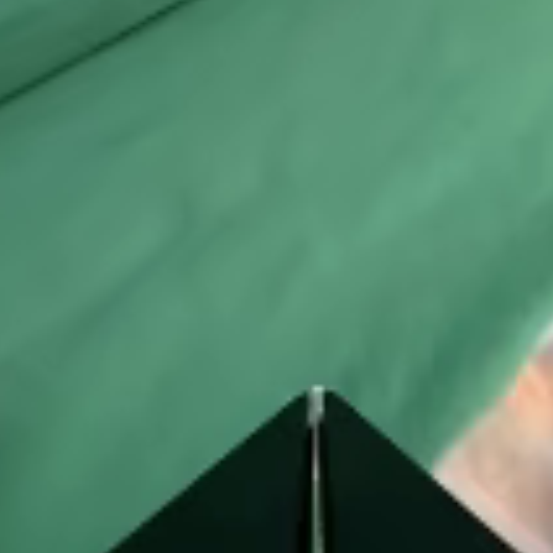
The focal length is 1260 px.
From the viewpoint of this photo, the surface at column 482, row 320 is 12.0 inches away.
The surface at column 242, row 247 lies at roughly 9.9 inches from the camera.
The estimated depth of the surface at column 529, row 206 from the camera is 12.3 inches.
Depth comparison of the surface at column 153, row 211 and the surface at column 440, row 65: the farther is the surface at column 440, row 65.
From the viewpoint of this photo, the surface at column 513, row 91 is 12.0 inches away.
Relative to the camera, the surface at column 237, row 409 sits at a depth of 10.2 inches.
